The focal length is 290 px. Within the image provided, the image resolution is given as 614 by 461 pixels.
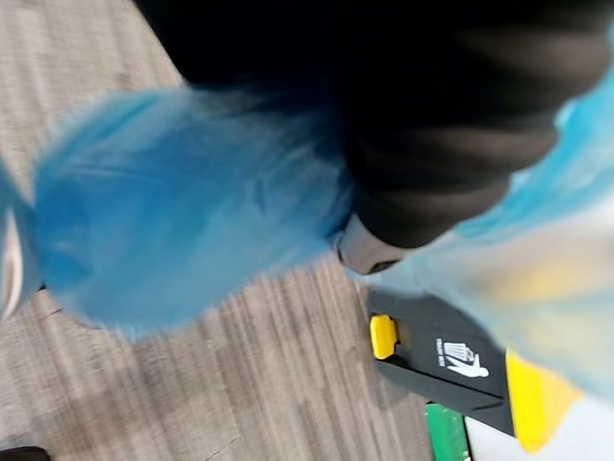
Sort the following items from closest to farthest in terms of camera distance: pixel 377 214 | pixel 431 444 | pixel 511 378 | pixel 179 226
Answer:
pixel 377 214 → pixel 179 226 → pixel 511 378 → pixel 431 444

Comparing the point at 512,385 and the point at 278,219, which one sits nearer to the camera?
the point at 278,219

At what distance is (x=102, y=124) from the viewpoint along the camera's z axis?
0.300 ft

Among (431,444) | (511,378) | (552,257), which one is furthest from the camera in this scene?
(431,444)

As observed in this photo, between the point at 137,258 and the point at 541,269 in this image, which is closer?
the point at 137,258

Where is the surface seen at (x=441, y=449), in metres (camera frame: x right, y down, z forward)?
(0.453, 0.736, 0.945)

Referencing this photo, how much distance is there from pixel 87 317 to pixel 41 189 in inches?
1.71

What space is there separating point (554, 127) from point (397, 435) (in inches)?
43.94

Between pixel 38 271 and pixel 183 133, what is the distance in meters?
0.06

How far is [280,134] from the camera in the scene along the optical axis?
0.08 meters

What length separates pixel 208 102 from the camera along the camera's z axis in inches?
3.26

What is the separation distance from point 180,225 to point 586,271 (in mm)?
238

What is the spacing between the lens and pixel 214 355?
0.59m

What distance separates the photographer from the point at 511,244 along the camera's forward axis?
166mm

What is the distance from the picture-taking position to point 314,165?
3.42 inches

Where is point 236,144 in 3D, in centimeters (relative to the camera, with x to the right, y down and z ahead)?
(-2.0, -2.5, 8.4)

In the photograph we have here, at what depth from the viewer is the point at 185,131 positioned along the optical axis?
8.6 centimetres

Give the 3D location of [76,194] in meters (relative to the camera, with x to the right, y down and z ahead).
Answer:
(-0.069, -0.011, 0.090)

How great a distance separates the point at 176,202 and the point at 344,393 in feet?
2.80

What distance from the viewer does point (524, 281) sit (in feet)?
0.61

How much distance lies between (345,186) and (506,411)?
0.66 metres

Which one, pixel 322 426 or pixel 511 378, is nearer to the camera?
pixel 511 378

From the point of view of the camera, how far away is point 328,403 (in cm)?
75.7
